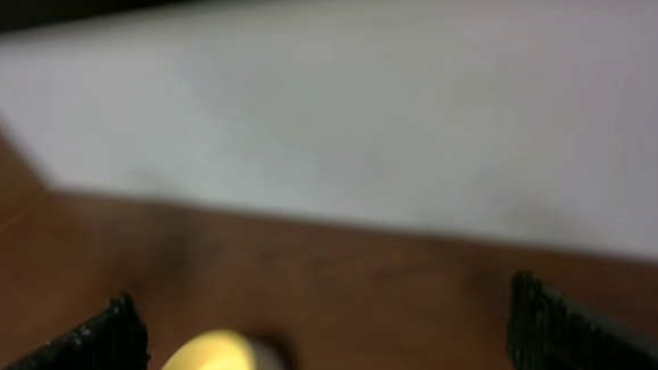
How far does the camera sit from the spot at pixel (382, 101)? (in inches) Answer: Roughly 19.0in
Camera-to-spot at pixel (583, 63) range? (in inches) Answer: Roughly 15.0in
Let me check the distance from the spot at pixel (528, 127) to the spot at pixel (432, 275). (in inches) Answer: Roughly 9.7in
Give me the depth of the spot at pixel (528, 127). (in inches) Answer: Roughly 17.4in
